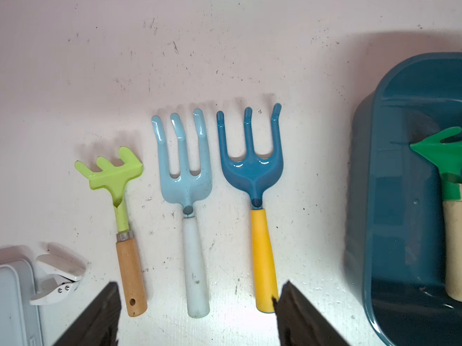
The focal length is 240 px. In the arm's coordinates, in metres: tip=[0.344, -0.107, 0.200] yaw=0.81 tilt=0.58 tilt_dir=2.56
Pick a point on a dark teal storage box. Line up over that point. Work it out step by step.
Dark teal storage box: pixel (371, 211)
Spot straight below the gripper: (215, 226)
Gap right in the image ~ 0.136 m
Gap up in the image ~ 0.023 m
Image right, in the arm's axes = (cos(yaw), sin(yaw)) = (cos(0.81), sin(0.81)) = (0.689, 0.724)
Image up, in the arm's axes = (-sin(yaw), cos(yaw)) = (-0.724, 0.689)
Move = gap right * image right + gap up * image up = 0.136 * (0.689, 0.724) + 0.023 * (-0.724, 0.689) = (0.077, 0.114) m
Goal = tip + move = (0.344, -0.107) + (0.077, 0.114) = (0.421, 0.007) m
Distance to move = sqrt(0.077**2 + 0.114**2) = 0.138 m
Lined up already (within 0.02 m)? 0.138 >= 0.02, so no
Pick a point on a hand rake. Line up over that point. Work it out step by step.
Hand rake: pixel (451, 182)
Spot straight below the gripper: (215, 226)
Gap right in the image ~ 0.242 m
Gap up in the image ~ 0.047 m
Image right, in the arm's axes = (cos(yaw), sin(yaw)) = (cos(0.81), sin(0.81)) = (0.689, 0.724)
Image up, in the arm's axes = (-sin(yaw), cos(yaw)) = (-0.724, 0.689)
Move = gap right * image right + gap up * image up = 0.242 * (0.689, 0.724) + 0.047 * (-0.724, 0.689) = (0.133, 0.208) m
Goal = tip + move = (0.344, -0.107) + (0.133, 0.208) = (0.477, 0.101) m
Distance to move = sqrt(0.133**2 + 0.208**2) = 0.247 m
Lined up already (within 0.02 m)? 0.247 >= 0.02, so no
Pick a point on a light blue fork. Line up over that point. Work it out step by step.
Light blue fork: pixel (183, 163)
Spot straight below the gripper: (215, 226)
Gap right in the image ~ -0.037 m
Gap up in the image ~ 0.071 m
Image right, in the arm's axes = (cos(yaw), sin(yaw)) = (cos(0.81), sin(0.81)) = (0.689, 0.724)
Image up, in the arm's axes = (-sin(yaw), cos(yaw)) = (-0.724, 0.689)
Move = gap right * image right + gap up * image up = -0.037 * (0.689, 0.724) + 0.071 * (-0.724, 0.689) = (-0.077, 0.022) m
Goal = tip + move = (0.344, -0.107) + (-0.077, 0.022) = (0.267, -0.085) m
Distance to move = sqrt((-0.077)**2 + 0.022**2) = 0.080 m
Lined up already (within 0.02 m)? 0.080 >= 0.02, so no
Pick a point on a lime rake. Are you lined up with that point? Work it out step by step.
Lime rake: pixel (115, 174)
Spot straight below the gripper: (215, 226)
Gap right in the image ~ -0.121 m
Gap up in the image ~ 0.057 m
Image right, in the arm's axes = (cos(yaw), sin(yaw)) = (cos(0.81), sin(0.81)) = (0.689, 0.724)
Image up, in the arm's axes = (-sin(yaw), cos(yaw)) = (-0.724, 0.689)
Move = gap right * image right + gap up * image up = -0.121 * (0.689, 0.724) + 0.057 * (-0.724, 0.689) = (-0.125, -0.048) m
Goal = tip + move = (0.344, -0.107) + (-0.125, -0.048) = (0.219, -0.155) m
Distance to move = sqrt((-0.125)**2 + (-0.048)**2) = 0.134 m
Lined up (within 0.02 m)? 0.134 >= 0.02, so no
